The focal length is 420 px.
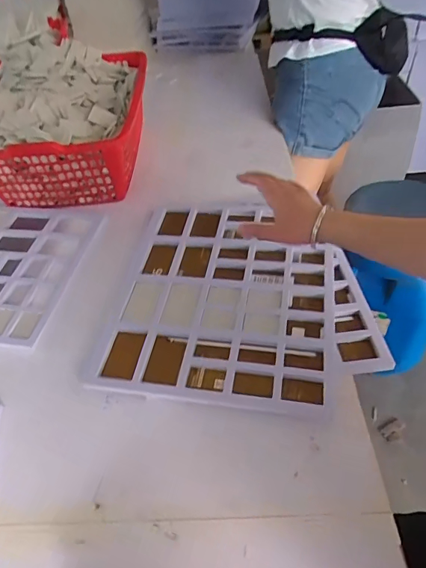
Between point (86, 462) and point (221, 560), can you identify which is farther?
point (86, 462)

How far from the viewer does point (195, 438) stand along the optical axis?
54.6cm

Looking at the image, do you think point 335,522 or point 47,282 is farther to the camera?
point 47,282

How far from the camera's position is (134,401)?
0.58m

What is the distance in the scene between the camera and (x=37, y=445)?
0.55 meters

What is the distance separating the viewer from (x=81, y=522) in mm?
487

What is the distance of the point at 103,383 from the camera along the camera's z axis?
0.60m

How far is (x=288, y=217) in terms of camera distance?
1.792 ft

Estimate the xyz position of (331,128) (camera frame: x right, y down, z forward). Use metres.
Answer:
(0.286, -0.377, 1.040)

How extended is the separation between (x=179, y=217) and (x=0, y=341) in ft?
1.34

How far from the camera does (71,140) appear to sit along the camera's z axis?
815 millimetres

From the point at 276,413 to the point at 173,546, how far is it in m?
0.20

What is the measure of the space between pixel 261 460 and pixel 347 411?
5.05 inches

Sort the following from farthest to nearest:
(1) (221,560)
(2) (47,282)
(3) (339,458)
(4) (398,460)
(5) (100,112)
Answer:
(4) (398,460) → (5) (100,112) → (2) (47,282) → (3) (339,458) → (1) (221,560)

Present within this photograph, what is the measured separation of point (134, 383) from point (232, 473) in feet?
0.58

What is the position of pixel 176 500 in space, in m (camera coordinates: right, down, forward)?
(-0.044, 0.260, 0.505)

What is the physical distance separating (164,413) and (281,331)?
0.695 ft

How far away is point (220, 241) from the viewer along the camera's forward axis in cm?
76.8

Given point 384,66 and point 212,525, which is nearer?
point 212,525

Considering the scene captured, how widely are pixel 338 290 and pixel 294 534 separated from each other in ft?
1.22

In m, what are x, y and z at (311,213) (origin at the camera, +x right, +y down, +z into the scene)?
(0.123, -0.088, 0.536)

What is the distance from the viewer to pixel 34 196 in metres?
0.88

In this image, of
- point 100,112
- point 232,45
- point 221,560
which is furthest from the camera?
point 232,45
